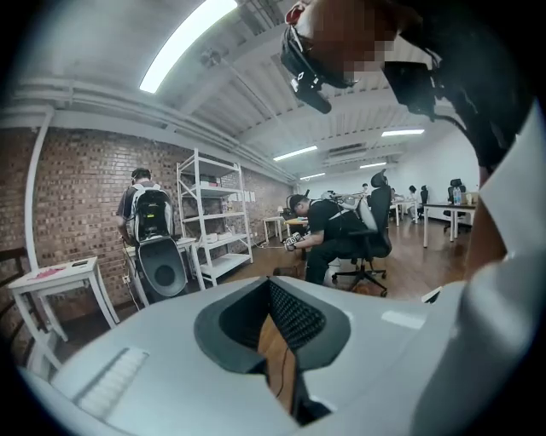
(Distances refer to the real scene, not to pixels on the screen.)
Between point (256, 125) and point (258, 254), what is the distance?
2.787 metres

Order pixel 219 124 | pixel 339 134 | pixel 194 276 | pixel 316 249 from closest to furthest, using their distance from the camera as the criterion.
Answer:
pixel 316 249 → pixel 194 276 → pixel 219 124 → pixel 339 134

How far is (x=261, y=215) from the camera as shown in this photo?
3830 mm

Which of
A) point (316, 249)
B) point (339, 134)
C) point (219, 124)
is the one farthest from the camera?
point (339, 134)

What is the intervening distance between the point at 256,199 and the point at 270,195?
983 mm

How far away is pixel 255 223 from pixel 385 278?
3021 mm

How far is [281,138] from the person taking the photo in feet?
9.998

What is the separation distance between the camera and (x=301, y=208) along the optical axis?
1.248m

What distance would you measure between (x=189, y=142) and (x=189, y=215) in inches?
51.95

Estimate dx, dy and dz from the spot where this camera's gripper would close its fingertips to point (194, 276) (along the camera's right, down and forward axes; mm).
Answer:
(-1211, 886, 1625)

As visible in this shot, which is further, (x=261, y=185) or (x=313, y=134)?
(x=261, y=185)

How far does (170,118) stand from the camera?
48.61 inches

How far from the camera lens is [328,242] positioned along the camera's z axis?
106.3cm

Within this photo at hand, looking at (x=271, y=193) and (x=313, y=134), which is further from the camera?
(x=271, y=193)

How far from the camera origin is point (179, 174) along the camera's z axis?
1682 millimetres

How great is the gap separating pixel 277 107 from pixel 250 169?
183.5cm

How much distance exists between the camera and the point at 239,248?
2.813 metres

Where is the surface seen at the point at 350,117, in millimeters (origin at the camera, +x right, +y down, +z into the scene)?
(1781, -2229, 2200)

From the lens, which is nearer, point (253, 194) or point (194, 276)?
point (194, 276)

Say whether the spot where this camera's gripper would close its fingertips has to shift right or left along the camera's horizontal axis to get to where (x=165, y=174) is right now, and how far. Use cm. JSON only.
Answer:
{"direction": "left", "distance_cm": 154.4}

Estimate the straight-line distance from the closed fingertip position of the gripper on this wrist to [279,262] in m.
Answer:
2.193

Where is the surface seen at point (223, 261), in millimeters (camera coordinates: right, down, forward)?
(-820, 764, 2065)

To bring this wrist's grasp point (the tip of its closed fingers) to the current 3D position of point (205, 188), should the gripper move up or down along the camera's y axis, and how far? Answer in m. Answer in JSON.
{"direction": "up", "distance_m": 0.416}

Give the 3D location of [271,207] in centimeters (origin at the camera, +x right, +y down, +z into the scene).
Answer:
(2.3, -32.6, 448.3)

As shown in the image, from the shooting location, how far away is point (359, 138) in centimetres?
276.7

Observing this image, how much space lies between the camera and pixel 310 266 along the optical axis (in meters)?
1.102

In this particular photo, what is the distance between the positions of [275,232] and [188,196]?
10.678ft
